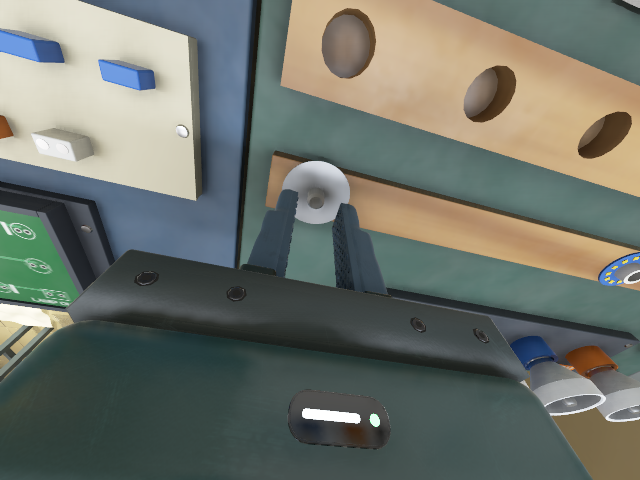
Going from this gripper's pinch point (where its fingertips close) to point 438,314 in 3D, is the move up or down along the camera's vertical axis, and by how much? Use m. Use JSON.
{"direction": "down", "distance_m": 0.042}

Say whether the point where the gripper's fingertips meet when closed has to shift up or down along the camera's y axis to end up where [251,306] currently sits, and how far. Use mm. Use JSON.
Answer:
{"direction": "down", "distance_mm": 35}

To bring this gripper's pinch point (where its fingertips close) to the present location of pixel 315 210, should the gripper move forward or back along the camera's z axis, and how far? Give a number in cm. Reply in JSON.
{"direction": "forward", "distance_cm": 2.6}

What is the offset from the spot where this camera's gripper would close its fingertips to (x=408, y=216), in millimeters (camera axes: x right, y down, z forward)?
(72, 1, 32)

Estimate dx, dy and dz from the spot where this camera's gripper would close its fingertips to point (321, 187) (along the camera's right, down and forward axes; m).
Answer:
(0.004, -0.018, 0.015)

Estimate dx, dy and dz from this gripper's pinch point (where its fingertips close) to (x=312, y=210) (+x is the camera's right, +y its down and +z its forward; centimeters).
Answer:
(-0.3, -0.3, 2.6)

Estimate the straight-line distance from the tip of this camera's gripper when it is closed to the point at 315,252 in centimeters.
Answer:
7.5

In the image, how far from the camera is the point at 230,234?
0.207m

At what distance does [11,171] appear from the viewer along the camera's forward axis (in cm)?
17.2

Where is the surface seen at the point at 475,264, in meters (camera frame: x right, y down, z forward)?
(0.154, 0.024, 0.231)

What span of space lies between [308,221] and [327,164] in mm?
47

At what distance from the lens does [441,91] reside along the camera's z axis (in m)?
0.127

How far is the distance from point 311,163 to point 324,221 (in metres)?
0.047

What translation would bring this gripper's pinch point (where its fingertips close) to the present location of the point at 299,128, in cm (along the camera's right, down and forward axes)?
(-1.1, -5.5, 0.5)

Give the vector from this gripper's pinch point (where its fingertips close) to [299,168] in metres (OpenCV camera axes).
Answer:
(-0.011, -0.029, 0.007)

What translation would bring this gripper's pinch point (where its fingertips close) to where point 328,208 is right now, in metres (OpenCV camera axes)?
(0.009, -0.005, 0.025)

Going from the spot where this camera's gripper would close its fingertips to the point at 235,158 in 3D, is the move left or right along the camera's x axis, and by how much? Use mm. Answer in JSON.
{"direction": "left", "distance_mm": 58}

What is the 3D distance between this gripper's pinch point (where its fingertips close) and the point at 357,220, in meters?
0.031

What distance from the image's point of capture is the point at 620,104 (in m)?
0.132

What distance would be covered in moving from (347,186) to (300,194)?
0.034 metres
